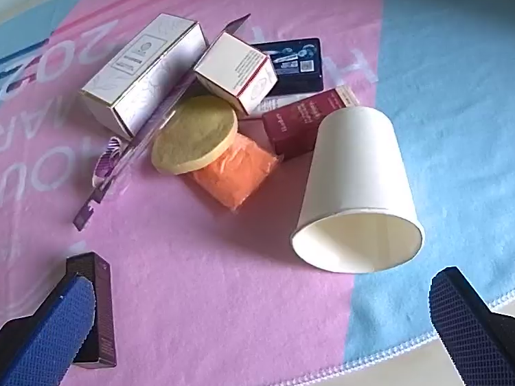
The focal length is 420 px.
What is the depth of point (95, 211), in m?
0.31
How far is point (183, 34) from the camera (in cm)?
33.5
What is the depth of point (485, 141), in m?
0.28
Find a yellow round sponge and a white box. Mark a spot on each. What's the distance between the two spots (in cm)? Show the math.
Yellow round sponge: at (200, 131), depth ≈ 30.9 cm
White box: at (234, 69), depth ≈ 29.0 cm
Gap across the image ≈ 5.0 cm
Depth gap = 30.9 − 29.0 = 1.9 cm
Total distance = √(gap across the image² + depth gap²) = √(5.0² + 1.9²) = 5.3 cm
